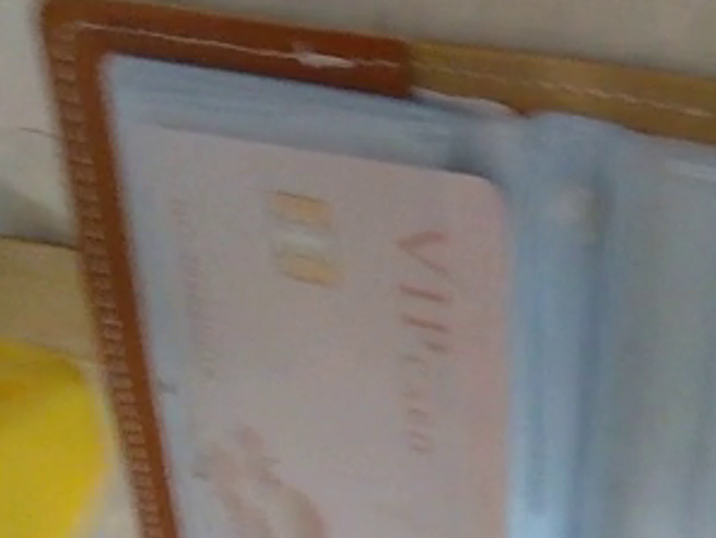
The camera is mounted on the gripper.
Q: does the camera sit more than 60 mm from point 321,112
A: Yes
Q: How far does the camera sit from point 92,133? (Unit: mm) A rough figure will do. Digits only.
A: 137
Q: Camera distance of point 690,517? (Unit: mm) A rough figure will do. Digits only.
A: 98
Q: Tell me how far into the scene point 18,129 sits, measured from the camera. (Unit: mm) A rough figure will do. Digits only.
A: 155
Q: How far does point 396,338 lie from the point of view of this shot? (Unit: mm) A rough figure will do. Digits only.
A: 113
